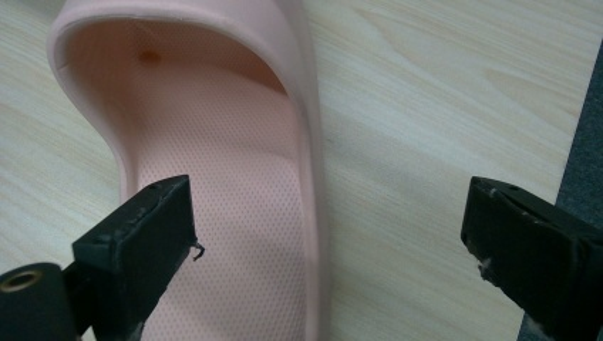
- nearer to lens (the point at (159, 210) / the point at (205, 88)): the point at (159, 210)
- nearer of the point at (602, 196) and the point at (406, 100): the point at (406, 100)
- estimated depth of the point at (518, 293): 7 centimeters
- the point at (585, 203) distance from lens: 82 centimeters
- depth to the point at (235, 242): 14 centimeters
- distance the point at (235, 242) to the point at (518, 293): 10 centimeters
